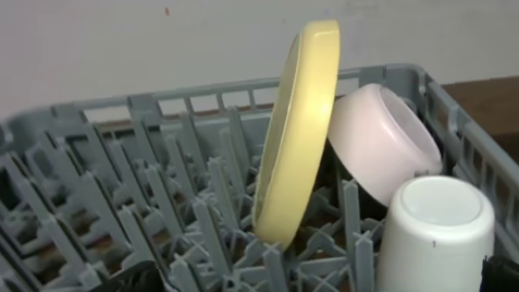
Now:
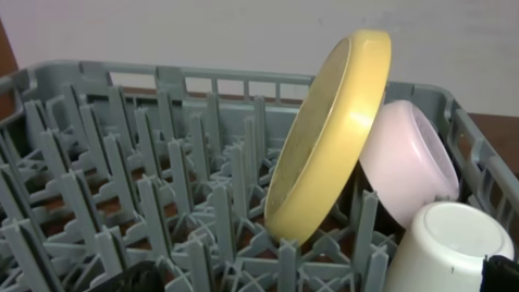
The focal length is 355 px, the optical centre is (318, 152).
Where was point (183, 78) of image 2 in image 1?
[156, 103]
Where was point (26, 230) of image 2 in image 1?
[13, 282]
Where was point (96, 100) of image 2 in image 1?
[75, 141]
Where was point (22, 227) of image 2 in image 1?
[7, 280]
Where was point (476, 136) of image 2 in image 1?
[450, 106]
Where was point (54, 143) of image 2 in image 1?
[34, 191]
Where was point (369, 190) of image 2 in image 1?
[348, 179]
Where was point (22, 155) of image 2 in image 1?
[9, 208]
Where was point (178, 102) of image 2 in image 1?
[156, 128]
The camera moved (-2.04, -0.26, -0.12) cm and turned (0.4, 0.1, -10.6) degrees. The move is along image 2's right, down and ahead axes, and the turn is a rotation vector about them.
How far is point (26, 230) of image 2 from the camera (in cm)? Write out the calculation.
Match in image 1: (13, 282)
Lens distortion: small
Without the rotation = (13, 282) rotated by (-0.4, -0.1, 10.6) degrees = (-8, 226)
Disparity in x = -8 − 26 = -34 px
Pixels from centre = -8 − 318 = -326 px
Depth = (focal length × move right − pixels from centre × move ahead) ÷ disparity = (355 × (-2.04) − (-326) × (-0.12)) ÷ (-34) = (-724.2 − 39.12) ÷ (-34) = -763.32 ÷ (-34) = 22.5 cm
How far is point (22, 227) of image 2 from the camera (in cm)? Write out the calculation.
Match in image 1: (7, 280)
Lens distortion: small
Without the rotation = (7, 280) rotated by (-0.4, -0.1, 10.6) degrees = (-13, 223)
Disparity in x = -13 − 22 = -35 px
Pixels from centre = -13 − 318 = -331 px
Depth = (focal length × move right − pixels from centre × move ahead) ÷ disparity = (355 × (-2.04) − (-331) × (-0.12)) ÷ (-35) = (-724.2 − 39.72) ÷ (-35) = -763.92 ÷ (-35) = 21.8 cm
